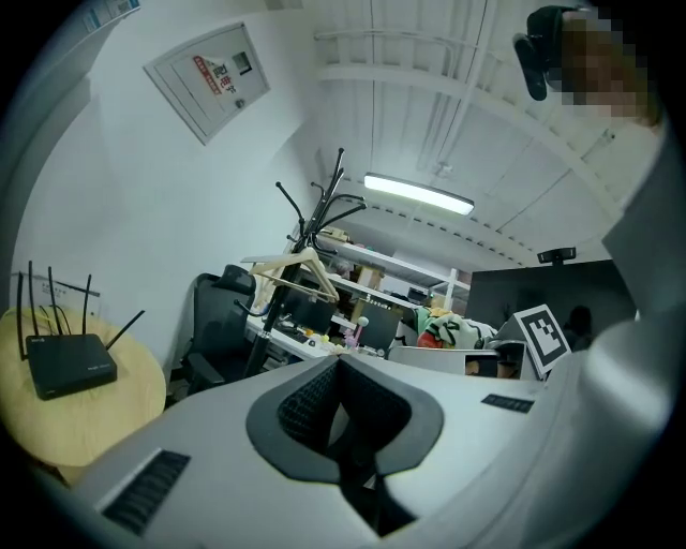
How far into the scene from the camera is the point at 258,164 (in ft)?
3.010

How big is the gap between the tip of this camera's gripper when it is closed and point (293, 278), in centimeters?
51.4

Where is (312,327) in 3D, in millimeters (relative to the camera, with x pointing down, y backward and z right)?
(581, -1552, -256)

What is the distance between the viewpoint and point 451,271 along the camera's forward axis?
5.555ft

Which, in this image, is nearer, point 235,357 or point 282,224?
point 235,357

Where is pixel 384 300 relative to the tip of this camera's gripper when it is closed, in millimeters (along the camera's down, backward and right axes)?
(314, -1719, 527)

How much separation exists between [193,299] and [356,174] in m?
2.375

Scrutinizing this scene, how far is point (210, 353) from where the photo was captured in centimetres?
82.7

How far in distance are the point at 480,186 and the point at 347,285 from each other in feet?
6.563

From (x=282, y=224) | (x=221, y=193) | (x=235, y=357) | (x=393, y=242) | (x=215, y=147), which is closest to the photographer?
(x=215, y=147)

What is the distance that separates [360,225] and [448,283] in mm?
1632

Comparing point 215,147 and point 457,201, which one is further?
point 457,201

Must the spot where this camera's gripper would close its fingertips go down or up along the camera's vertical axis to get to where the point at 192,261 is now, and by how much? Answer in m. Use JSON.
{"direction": "up", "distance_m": 0.098}

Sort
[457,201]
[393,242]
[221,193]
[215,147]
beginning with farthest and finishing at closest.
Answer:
1. [393,242]
2. [457,201]
3. [221,193]
4. [215,147]

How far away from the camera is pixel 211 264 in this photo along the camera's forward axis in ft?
2.852

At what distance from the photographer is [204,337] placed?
2.594ft

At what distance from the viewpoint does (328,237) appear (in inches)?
77.80

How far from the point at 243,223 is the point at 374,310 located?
132.4 cm

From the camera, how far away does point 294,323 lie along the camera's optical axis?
1597mm

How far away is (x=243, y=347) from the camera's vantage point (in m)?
1.133

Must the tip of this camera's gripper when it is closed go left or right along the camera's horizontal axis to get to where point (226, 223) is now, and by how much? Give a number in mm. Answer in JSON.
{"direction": "left", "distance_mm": 705}

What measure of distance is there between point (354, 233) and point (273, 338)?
2.357 meters

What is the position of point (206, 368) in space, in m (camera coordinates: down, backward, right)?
(0.470, -0.571, -0.624)

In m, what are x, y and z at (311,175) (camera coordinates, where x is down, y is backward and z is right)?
(-1.233, -1.943, -0.351)

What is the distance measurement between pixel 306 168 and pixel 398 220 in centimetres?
169.2

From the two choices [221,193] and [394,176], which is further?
[394,176]

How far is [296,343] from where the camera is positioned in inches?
48.47
